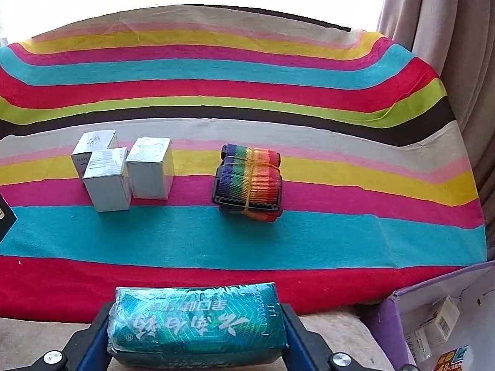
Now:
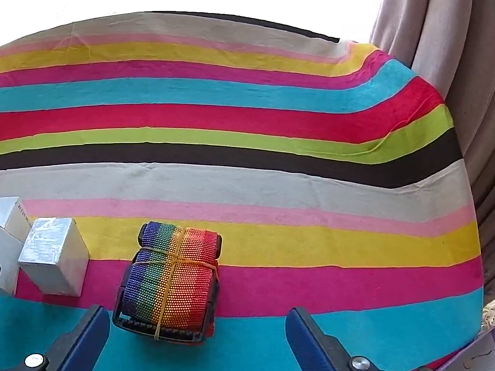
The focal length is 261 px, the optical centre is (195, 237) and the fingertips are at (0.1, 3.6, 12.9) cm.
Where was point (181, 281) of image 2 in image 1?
[259, 173]
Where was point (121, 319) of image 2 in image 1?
[218, 198]
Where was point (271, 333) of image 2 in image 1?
[322, 223]
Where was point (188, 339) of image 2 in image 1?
[268, 208]
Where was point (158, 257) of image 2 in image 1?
[240, 161]
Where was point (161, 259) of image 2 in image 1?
[243, 162]
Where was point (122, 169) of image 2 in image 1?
[188, 122]
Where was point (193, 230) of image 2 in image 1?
[260, 149]
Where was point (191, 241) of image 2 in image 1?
[260, 153]
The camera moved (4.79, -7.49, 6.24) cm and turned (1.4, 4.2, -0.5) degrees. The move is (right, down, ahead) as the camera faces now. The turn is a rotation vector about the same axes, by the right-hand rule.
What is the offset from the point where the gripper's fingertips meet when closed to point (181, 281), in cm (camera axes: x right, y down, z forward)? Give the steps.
Same point in image 1: (259, 173)
Lens distortion: small
With the camera's turn undone = (259, 173) rotated by (-1.4, -4.2, 0.5) degrees = (239, 181)
Parallax in y = 181 − 281 = -100 px
Pixels from centre = 181 − 237 = -56 px
Depth = (focal length × move down − pixels from centre × move ahead) ÷ parallax = (261 × (-7.49) − (-56) × 6.24) ÷ (-100) = (-1954.89 − (-349.44)) ÷ (-100) = -1605.45 ÷ (-100) = 16.1 cm
Right of the camera = (x − centre x) × depth ÷ focal length = (181 − 195) × 16.1 ÷ 261 = -0.9 cm
Down from the camera = (y − centre y) × depth ÷ focal length = (281 − 237) × 16.1 ÷ 261 = 2.7 cm
From the fingertips = (right, down, depth) − fingertips = (-0.9, 2.7, 16.1) − (0.1, 3.6, 12.9) = (-1.0, -0.9, 3.2) cm
Is that point where the fingertips would close? no
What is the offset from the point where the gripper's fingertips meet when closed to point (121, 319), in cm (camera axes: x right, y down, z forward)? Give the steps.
Same point in image 1: (218, 198)
Lens distortion: small
With the camera's turn undone = (218, 198) rotated by (-1.4, -4.2, 0.5) degrees = (199, 205)
Parallax in y = 205 − 319 = -114 px
Pixels from centre = 205 − 237 = -32 px
Depth = (focal length × move down − pixels from centre × move ahead) ÷ parallax = (261 × (-7.49) − (-32) × 6.24) ÷ (-114) = (-1954.89 − (-199.68)) ÷ (-114) = -1755.21 ÷ (-114) = 15.4 cm
Right of the camera ≈ -4.7 cm
Down from the camera ≈ 5.2 cm
From the fingertips = (right, down, depth) − fingertips = (-4.7, 5.2, 15.4) − (0.1, 3.6, 12.9) = (-4.8, 1.6, 2.5) cm
Is that point where the fingertips would close? no
